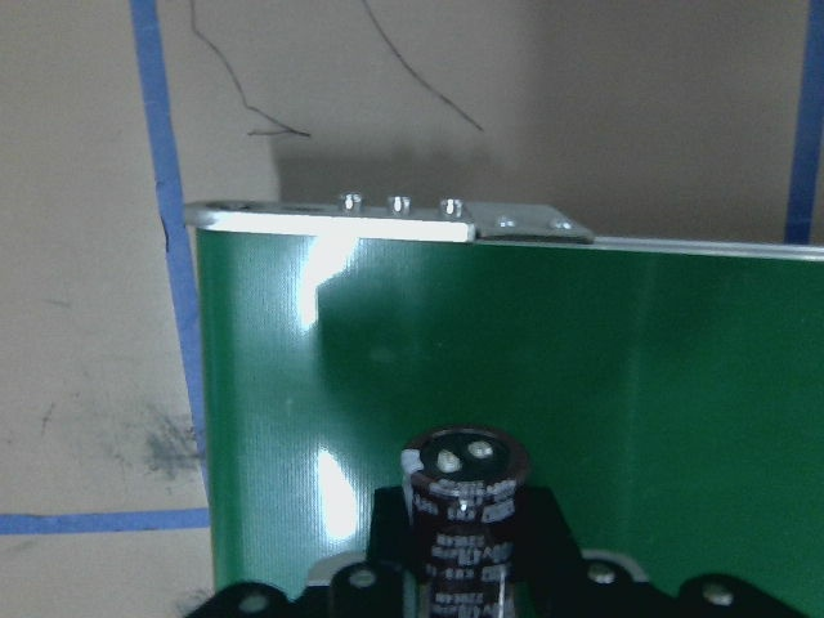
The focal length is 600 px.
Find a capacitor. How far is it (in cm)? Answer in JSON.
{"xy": [465, 473], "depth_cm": 13.6}
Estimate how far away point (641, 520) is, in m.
0.186
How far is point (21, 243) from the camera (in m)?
0.239
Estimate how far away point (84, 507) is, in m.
0.271
